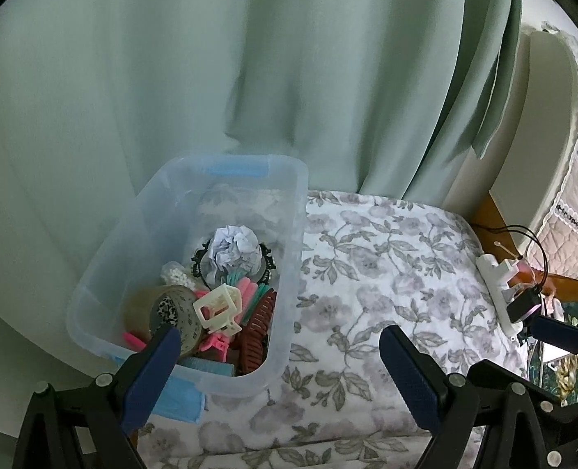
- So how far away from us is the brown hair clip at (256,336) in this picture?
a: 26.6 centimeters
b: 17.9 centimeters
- a
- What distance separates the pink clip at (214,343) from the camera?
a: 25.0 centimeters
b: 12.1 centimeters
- a
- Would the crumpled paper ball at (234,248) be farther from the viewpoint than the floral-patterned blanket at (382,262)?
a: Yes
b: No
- b
